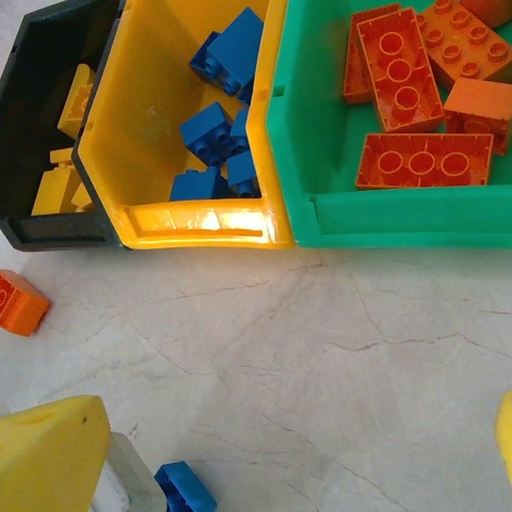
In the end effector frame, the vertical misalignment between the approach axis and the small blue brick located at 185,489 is 13 centimetres down.
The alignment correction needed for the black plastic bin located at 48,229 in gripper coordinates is 18 centimetres to the left and 4 centimetres down.
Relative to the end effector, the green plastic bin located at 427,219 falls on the right.
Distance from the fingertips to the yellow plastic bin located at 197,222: 16 centimetres.
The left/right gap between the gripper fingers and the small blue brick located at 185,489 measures 6 centimetres to the left.
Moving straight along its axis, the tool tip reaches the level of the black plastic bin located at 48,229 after 21 centimetres.
